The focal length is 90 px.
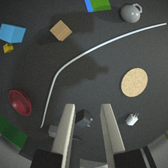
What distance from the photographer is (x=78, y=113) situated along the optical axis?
0.812ft

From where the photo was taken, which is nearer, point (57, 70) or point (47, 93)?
point (57, 70)

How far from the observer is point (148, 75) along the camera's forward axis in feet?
0.651

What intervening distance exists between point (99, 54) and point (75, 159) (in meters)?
0.336

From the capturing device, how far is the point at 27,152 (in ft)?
2.486

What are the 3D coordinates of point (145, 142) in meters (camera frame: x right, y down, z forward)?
(0.406, 0.403, 0.384)

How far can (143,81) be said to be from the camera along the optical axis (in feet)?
0.662

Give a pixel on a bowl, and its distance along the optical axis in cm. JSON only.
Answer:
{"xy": [20, 102], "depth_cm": 24.6}

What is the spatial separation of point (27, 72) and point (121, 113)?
1.027 ft

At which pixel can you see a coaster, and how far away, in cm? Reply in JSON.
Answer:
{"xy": [134, 82], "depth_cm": 20.4}

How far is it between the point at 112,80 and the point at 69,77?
10.7cm

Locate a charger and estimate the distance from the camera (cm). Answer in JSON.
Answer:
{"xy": [83, 119], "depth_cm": 21.4}

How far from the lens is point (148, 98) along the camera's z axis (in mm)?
230

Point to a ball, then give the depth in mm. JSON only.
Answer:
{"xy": [130, 13], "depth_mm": 109}

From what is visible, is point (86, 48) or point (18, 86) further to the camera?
point (18, 86)

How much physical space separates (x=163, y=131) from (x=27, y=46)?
844 millimetres

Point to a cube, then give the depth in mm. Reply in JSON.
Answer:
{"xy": [60, 31], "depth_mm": 138}

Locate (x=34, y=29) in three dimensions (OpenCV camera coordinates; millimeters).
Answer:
(-125, -133, 158)

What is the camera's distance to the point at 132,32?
0.152 m

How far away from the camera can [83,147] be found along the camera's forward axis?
36.2cm

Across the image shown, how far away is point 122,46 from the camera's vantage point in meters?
0.173
